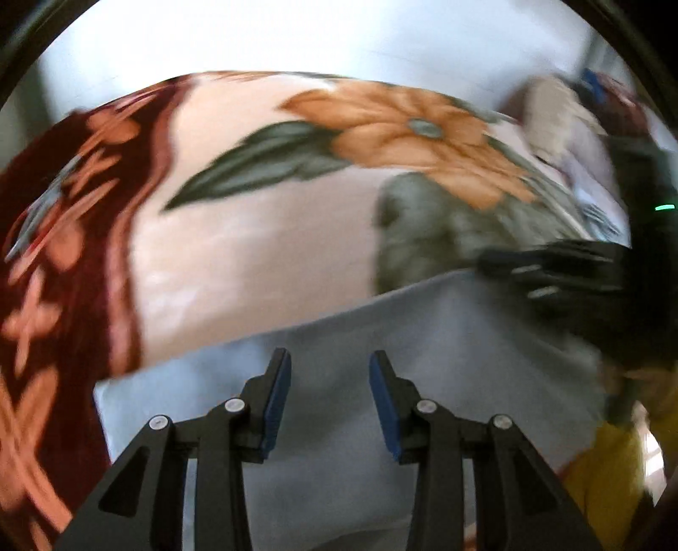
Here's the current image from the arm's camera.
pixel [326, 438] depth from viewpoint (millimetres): 109
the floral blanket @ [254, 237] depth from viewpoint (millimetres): 187
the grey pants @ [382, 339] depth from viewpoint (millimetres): 140
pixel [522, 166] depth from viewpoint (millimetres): 411
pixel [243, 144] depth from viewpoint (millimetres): 283
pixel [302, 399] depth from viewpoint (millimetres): 118
